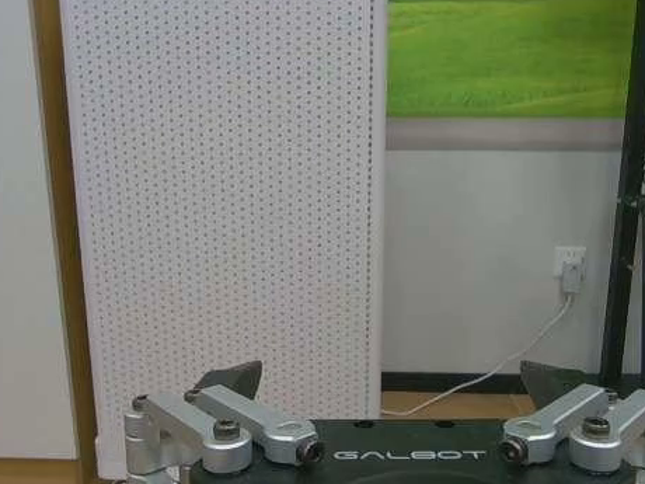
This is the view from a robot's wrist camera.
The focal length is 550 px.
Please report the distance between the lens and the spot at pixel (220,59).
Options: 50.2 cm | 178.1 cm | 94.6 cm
94.6 cm

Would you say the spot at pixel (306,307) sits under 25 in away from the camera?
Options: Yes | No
No

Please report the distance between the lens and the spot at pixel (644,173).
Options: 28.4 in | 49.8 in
49.8 in

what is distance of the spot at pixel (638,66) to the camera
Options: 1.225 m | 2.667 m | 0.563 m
1.225 m

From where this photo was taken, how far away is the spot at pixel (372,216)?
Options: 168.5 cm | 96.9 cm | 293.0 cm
96.9 cm

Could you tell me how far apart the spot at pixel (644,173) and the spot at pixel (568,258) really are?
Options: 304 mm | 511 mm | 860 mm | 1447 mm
304 mm

